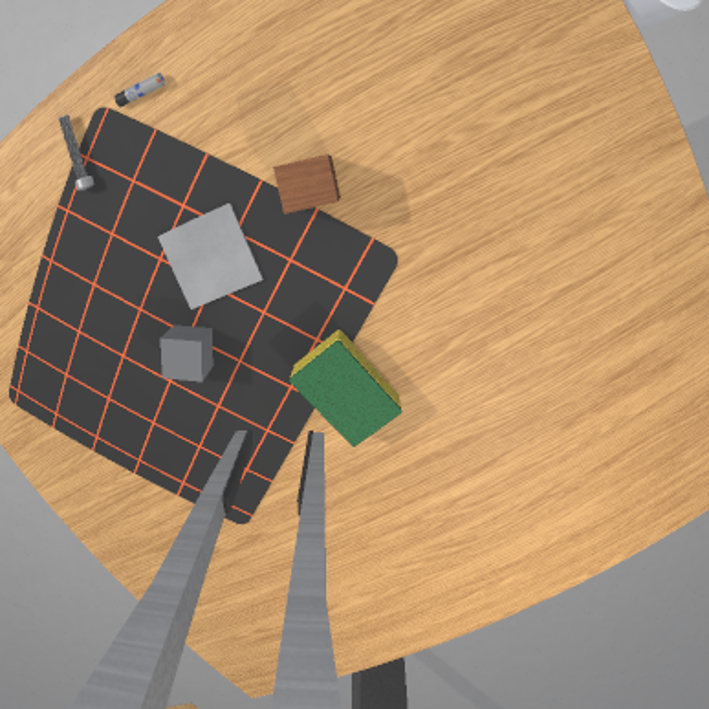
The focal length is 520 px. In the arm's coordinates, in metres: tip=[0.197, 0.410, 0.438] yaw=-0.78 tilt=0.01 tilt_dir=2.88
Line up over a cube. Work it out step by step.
Cube: at (187, 352)
Spot straight below the gripper: (335, 243)
Gap right in the picture ≈ -0.140 m
Gap up in the picture ≈ -0.095 m
Picture right, in the arm's axes = (cos(yaw), sin(yaw)) = (cos(-0.78), sin(-0.78)) = (0.711, -0.703)
Picture up, in the arm's axes = (-sin(yaw), cos(yaw)) = (0.703, 0.711)
Move = gap right * picture right + gap up * picture up = -0.140 * (0.711, -0.703) + (-0.095) * (0.703, 0.711) = (-0.166, 0.031) m
Target = tip + move = (0.197, 0.410) + (-0.166, 0.031) = (0.031, 0.441) m
Length of the move = sqrt((-0.166)^2 + 0.031^2) = 0.169 m
Lined up before moving (within 0.02 m)? 0.169 >= 0.02, so no
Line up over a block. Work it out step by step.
Block: at (306, 184)
Spot straight below the gripper: (335, 243)
Gap right in the picture ≈ -0.020 m
Gap up in the picture ≈ 0.059 m
Picture right, in the arm's axes = (cos(yaw), sin(yaw)) = (cos(-0.78), sin(-0.78)) = (0.711, -0.703)
Picture up, in the arm's axes = (-sin(yaw), cos(yaw)) = (0.703, 0.711)
Move = gap right * picture right + gap up * picture up = -0.020 * (0.711, -0.703) + 0.059 * (0.703, 0.711) = (0.027, 0.056) m
Target = tip + move = (0.197, 0.410) + (0.027, 0.056) = (0.224, 0.466) m
Length of the move = sqrt(0.027^2 + 0.056^2) = 0.062 m
Lined up before moving (within 0.02 m)? 0.062 >= 0.02, so no
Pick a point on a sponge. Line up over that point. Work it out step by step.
Sponge: at (345, 389)
Spot straight below the gripper: (335, 243)
Gap right in the picture ≈ 0.010 m
Gap up in the picture ≈ -0.132 m
Picture right, in the arm's axes = (cos(yaw), sin(yaw)) = (cos(-0.78), sin(-0.78)) = (0.711, -0.703)
Picture up, in the arm's axes = (-sin(yaw), cos(yaw)) = (0.703, 0.711)
Move = gap right * picture right + gap up * picture up = 0.010 * (0.711, -0.703) + (-0.132) * (0.703, 0.711) = (-0.086, -0.101) m
Target = tip + move = (0.197, 0.410) + (-0.086, -0.101) = (0.111, 0.309) m
Length of the move = sqrt((-0.086)^2 + (-0.101)^2) = 0.133 m
Lined up before moving (within 0.02 m)? 0.133 >= 0.02, so no
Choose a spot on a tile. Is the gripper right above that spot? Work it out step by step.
Tile: at (211, 257)
Spot straight below the gripper: (335, 243)
Gap right in the picture ≈ -0.120 m
Gap up in the picture ≈ -0.011 m
Picture right, in the arm's axes = (cos(yaw), sin(yaw)) = (cos(-0.78), sin(-0.78)) = (0.711, -0.703)
Picture up, in the arm's axes = (-sin(yaw), cos(yaw)) = (0.703, 0.711)
Move = gap right * picture right + gap up * picture up = -0.120 * (0.711, -0.703) + (-0.011) * (0.703, 0.711) = (-0.093, 0.077) m
Target = tip + move = (0.197, 0.410) + (-0.093, 0.077) = (0.104, 0.487) m
Length of the move = sqrt((-0.093)^2 + 0.077^2) = 0.121 m
Lined up (within 0.02 m)? 0.121 >= 0.02, so no
